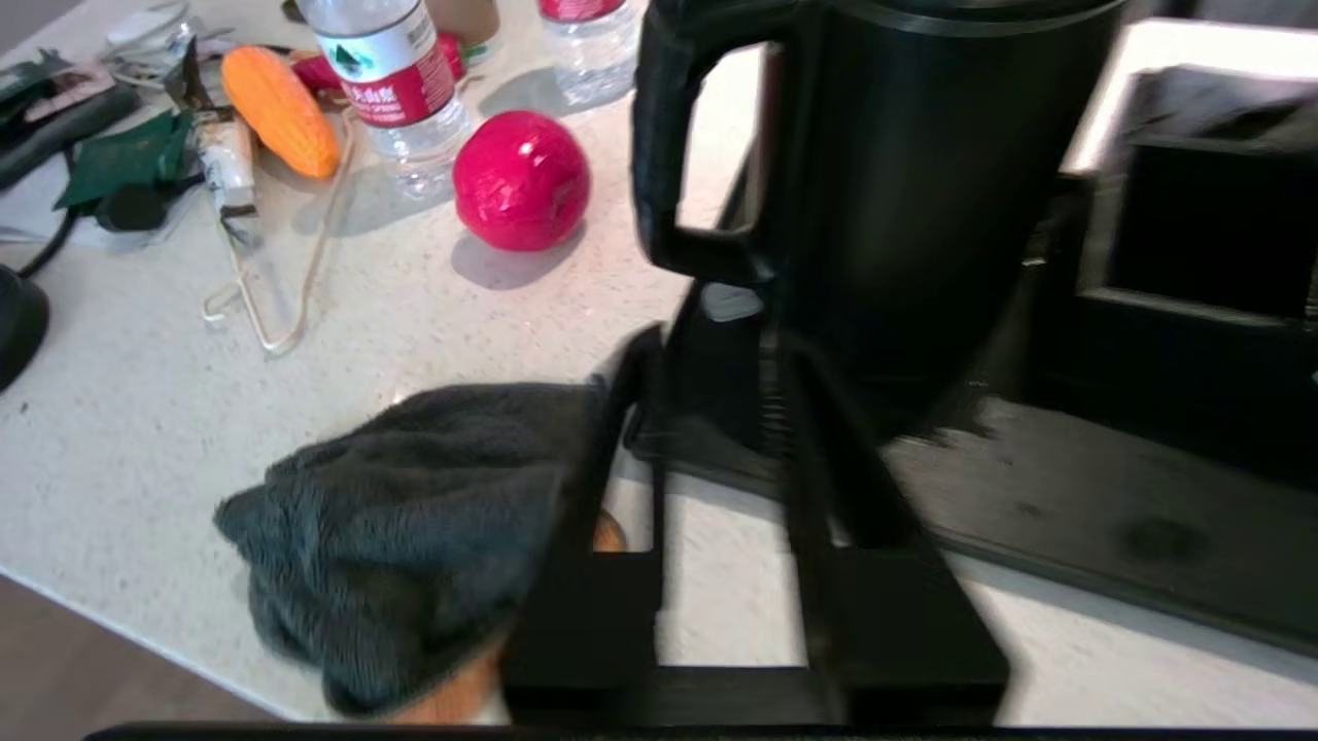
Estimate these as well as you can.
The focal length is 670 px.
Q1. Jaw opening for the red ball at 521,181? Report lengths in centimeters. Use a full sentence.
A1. The span of the red ball at 521,181 from edge to edge is 7.7 centimeters.

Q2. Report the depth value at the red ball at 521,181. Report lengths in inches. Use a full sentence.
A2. The estimated depth of the red ball at 521,181 from the camera is 14.2 inches.

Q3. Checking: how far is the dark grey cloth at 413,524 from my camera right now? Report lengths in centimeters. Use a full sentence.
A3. In camera coordinates, the dark grey cloth at 413,524 has a depth of 28.2 centimeters.

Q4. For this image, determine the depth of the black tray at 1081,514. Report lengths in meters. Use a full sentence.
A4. The depth of the black tray at 1081,514 is 0.295 meters.

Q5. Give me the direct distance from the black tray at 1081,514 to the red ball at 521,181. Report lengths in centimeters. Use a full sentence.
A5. Measured point to point, the black tray at 1081,514 and the red ball at 521,181 are 31.8 centimeters apart.

